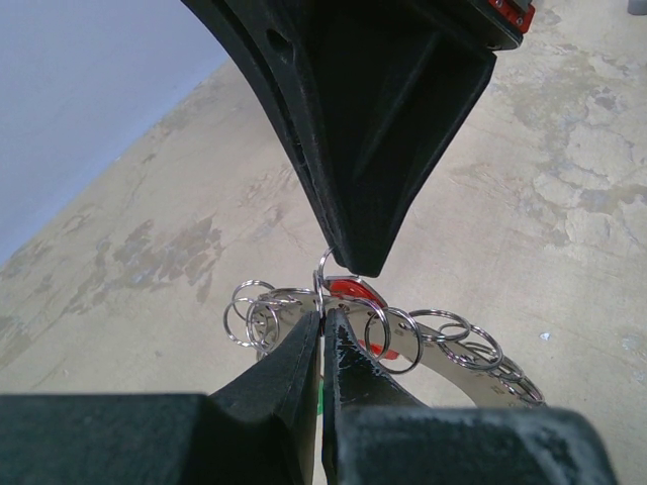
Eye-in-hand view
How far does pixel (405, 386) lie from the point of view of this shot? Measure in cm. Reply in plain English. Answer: I'd estimate 26.6 cm.
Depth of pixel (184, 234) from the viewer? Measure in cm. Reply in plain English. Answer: I'd estimate 45.9 cm.
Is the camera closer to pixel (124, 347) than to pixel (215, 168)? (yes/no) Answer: Yes.
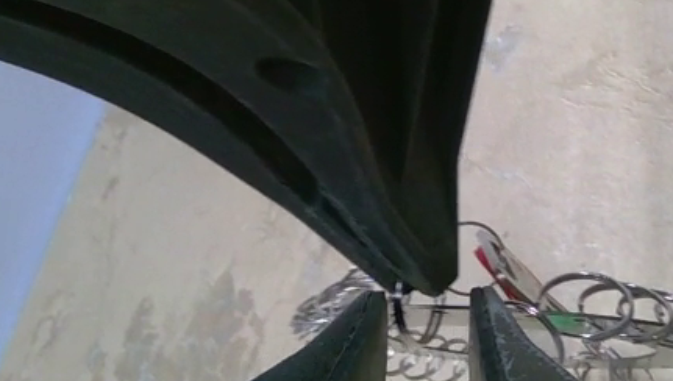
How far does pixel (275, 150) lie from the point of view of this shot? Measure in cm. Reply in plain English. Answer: I'd estimate 11.1 cm.
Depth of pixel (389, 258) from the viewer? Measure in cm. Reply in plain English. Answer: I'd estimate 13.1 cm.
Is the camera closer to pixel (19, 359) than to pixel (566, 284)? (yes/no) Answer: No.
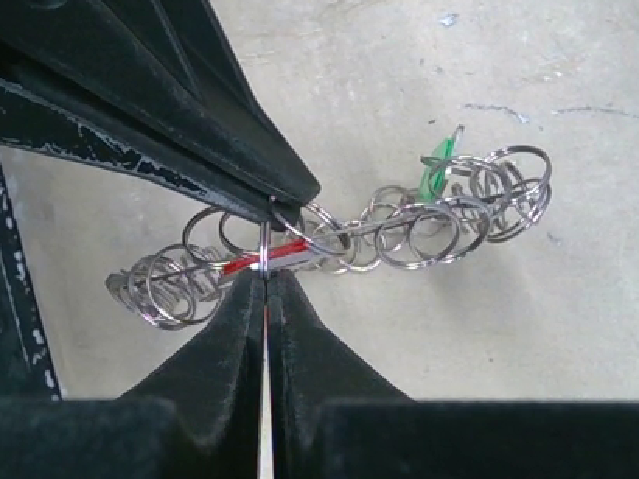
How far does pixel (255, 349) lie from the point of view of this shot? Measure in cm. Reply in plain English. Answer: I'd estimate 9.9 cm.
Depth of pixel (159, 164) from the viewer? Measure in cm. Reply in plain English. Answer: I'd estimate 14.5 cm.
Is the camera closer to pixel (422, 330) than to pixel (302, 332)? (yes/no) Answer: No.
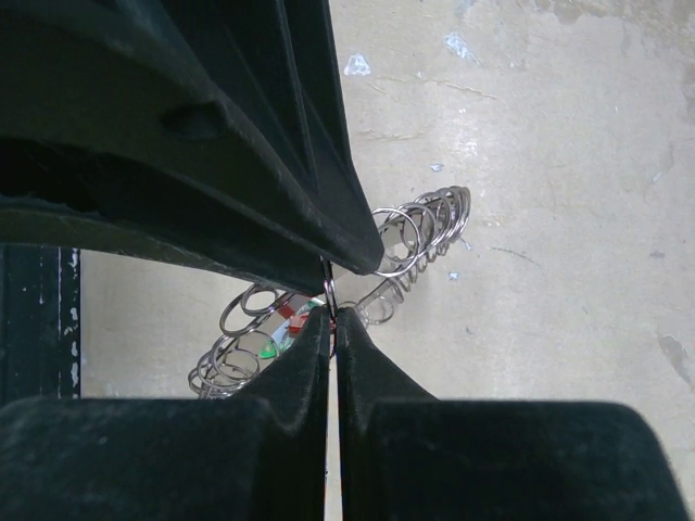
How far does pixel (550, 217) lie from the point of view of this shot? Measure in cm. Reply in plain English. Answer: I'd estimate 30.8 cm.
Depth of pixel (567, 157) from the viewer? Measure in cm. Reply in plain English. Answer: I'd estimate 31.4 cm.
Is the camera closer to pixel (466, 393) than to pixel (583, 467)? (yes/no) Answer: No.
